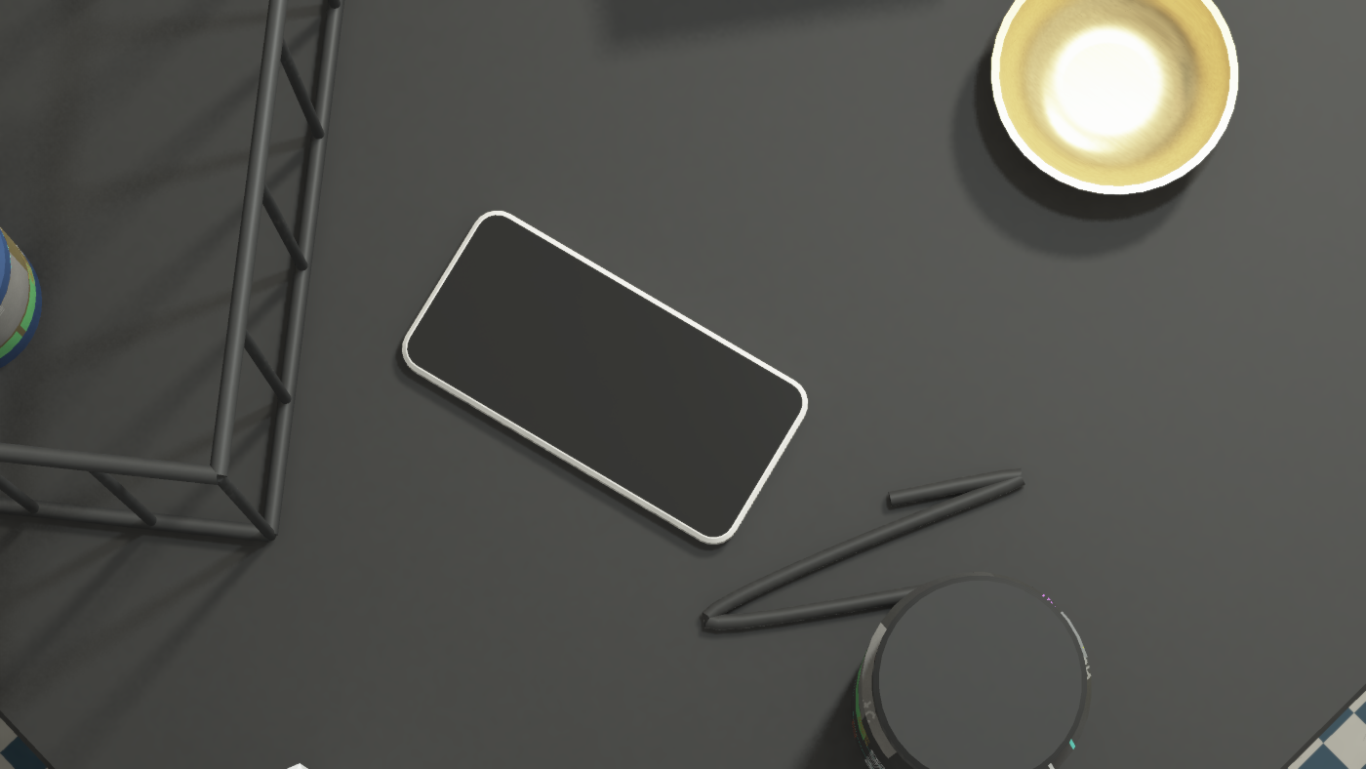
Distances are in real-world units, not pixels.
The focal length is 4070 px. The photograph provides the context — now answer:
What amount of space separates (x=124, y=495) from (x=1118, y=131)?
1.340 feet

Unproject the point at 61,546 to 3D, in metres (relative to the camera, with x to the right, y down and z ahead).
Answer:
(-0.237, 0.062, 1.554)

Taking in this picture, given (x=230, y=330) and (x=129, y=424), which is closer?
(x=230, y=330)

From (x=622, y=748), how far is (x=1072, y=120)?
29.8 cm

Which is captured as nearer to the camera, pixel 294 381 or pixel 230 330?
pixel 230 330

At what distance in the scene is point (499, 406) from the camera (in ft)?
5.095

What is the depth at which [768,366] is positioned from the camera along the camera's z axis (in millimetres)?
1556

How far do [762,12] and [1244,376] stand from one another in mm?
234

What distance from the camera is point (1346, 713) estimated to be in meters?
2.337

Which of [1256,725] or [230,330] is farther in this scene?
[1256,725]

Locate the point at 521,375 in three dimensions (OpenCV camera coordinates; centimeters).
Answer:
(-6.2, -0.4, 155.5)

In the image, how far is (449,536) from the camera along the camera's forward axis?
1554mm

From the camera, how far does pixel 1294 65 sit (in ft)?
5.186

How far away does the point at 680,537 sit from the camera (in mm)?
1553

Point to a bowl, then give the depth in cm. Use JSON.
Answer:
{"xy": [1114, 88], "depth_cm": 157.5}

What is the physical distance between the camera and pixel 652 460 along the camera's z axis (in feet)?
5.084

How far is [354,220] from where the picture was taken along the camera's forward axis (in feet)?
5.161

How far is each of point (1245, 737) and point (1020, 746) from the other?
0.542 feet
